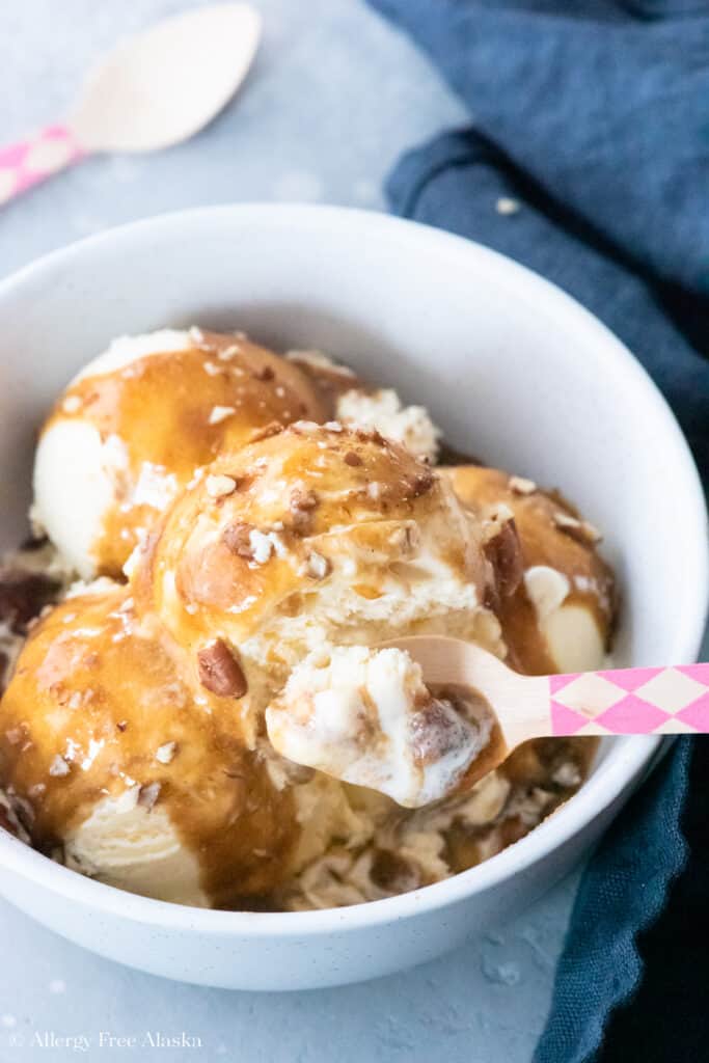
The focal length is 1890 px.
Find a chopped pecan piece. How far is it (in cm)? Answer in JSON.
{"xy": [506, 559], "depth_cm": 31.7}
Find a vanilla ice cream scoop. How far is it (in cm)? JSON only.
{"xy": [315, 556], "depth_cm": 29.3}
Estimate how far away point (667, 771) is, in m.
0.320
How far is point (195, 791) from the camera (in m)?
0.305
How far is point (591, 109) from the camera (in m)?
0.416
